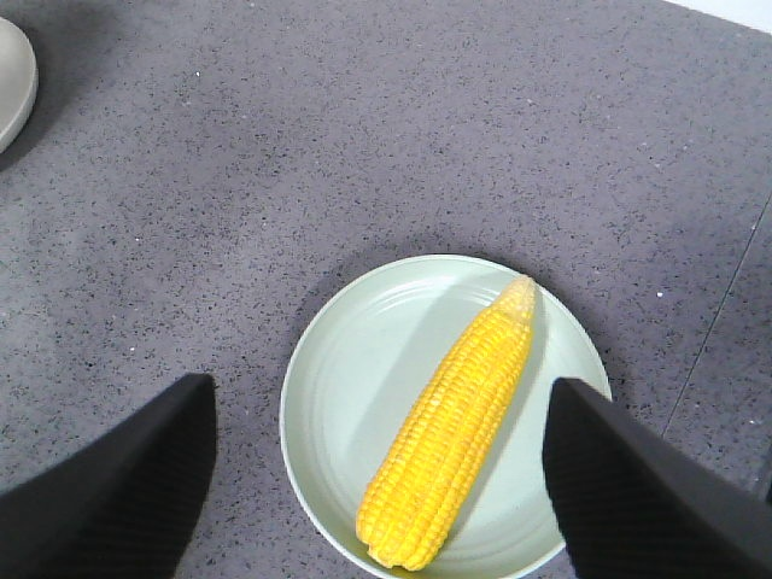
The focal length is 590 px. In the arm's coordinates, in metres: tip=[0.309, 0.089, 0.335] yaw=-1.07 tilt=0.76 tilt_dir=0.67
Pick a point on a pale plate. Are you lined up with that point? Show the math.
Pale plate: pixel (368, 352)
Spot straight below the gripper: (442, 478)
Error right in the image ≈ -0.049 m
Error up in the image ≈ 0.079 m
Image right, in the arm's axes = (cos(yaw), sin(yaw)) = (cos(-1.07), sin(-1.07)) = (0.480, -0.877)
Image up, in the arm's axes = (-sin(yaw), cos(yaw)) = (0.877, 0.480)
Move = error right · image right + error up · image up = -0.049 · (0.480, -0.877) + 0.079 · (0.877, 0.480) = (0.046, 0.081) m
New position = tip + move = (0.309, 0.089) + (0.046, 0.081) = (0.355, 0.170) m
Distance to move = √(0.046² + 0.081²) = 0.093 m
Lined up (within 0.02 m)? 0.093 ≥ 0.02, so no
